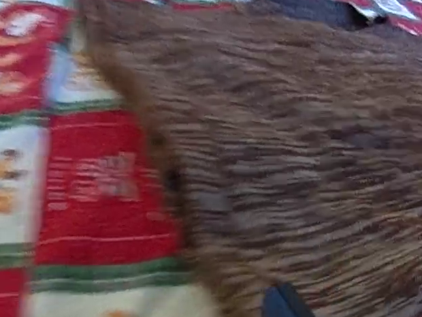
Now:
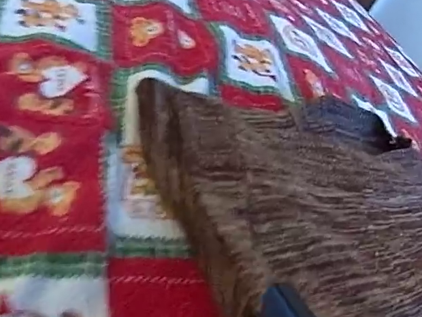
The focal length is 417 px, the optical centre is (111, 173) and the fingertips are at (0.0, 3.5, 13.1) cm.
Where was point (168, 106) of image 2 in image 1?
[96, 9]
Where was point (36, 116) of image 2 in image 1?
[1, 46]
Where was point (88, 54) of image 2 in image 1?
[52, 6]
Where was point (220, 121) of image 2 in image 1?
[144, 10]
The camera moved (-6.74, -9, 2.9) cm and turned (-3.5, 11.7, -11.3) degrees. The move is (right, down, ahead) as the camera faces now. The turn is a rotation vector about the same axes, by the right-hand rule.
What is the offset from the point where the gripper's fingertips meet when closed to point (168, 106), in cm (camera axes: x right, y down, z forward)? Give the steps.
In image 1: (96, 9)
Lens distortion: significant, but it mostly cancels in the depth
Without the rotation = (96, 9) rotated by (3.5, -11.7, 11.3) degrees = (45, -33)
Disparity in y = -33 - 106 = -139 px
Pixels from centre = -33 - 173 = -206 px
Depth = (focal length * move down - pixels from centre * move ahead) / disparity = (417 * (-9) - (-206) * 2.9) / (-139) = (-3753 - (-597.4)) / (-139) = -3155.6 / (-139) = 22.7 cm
Right of the camera = (x - centre x) * depth / focal length = (168 - 111) * 22.7 / 417 = 3.1 cm
Down from the camera = (y - centre y) * depth / focal length = (106 - 173) * 22.7 / 417 = -3.6 cm
From the fingertips = (right, down, depth) - fingertips = (3.1, -3.6, 22.7) - (0.0, 3.5, 13.1) = (3.1, -7.1, 9.6) cm
Between the fingers? no
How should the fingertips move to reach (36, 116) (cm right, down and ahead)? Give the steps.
In image 1: (1, 46)
Lens distortion: too large to triangulate
Depth ~ 21.1 cm
Right of the camera = (x - centre x) * depth / focal length = (36 - 111) * 21.1 / 417 = -3.8 cm
Down from the camera = (y - centre y) * depth / focal length = (116 - 173) * 21.1 / 417 = -2.9 cm
From the fingertips = (right, down, depth) - fingertips = (-3.8, -2.9, 21.1) - (0.0, 3.5, 13.1) = (-3.8, -6.4, 8.0) cm
Between the fingers? no
